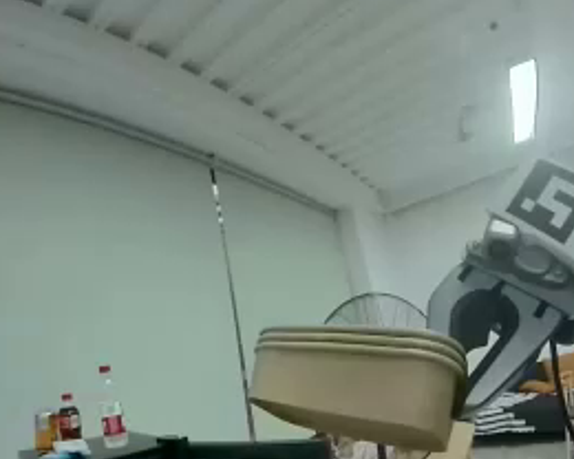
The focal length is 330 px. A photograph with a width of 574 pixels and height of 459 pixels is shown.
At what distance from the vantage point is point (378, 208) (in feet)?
13.333

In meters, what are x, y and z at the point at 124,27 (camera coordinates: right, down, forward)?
(-0.817, -1.142, 1.594)

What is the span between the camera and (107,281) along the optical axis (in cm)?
130.2

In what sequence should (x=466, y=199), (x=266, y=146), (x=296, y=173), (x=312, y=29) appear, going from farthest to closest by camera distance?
(x=466, y=199)
(x=296, y=173)
(x=266, y=146)
(x=312, y=29)

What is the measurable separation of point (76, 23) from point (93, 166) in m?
0.766

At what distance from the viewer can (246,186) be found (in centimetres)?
248.3

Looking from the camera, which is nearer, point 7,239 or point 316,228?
point 7,239

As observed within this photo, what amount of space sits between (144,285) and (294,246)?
1.444 meters

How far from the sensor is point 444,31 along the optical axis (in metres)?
2.090

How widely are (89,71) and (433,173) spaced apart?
3634 millimetres

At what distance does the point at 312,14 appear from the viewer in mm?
1831

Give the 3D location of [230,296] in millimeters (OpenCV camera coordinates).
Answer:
(-320, 386, 1870)

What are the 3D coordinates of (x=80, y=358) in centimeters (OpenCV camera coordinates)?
(-80.2, 48.9, 106.5)

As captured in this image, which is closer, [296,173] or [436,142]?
[296,173]

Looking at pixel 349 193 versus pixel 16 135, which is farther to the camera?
pixel 349 193

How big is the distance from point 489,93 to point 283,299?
244.6 centimetres

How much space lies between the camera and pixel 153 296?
1459mm

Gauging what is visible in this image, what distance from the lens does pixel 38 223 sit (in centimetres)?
116.0

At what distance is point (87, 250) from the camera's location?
128.8 centimetres

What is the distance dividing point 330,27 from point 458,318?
211.6cm

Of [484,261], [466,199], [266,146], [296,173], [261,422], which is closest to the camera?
[484,261]

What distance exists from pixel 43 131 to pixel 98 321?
98.1 centimetres

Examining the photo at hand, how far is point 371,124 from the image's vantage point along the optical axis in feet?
9.578
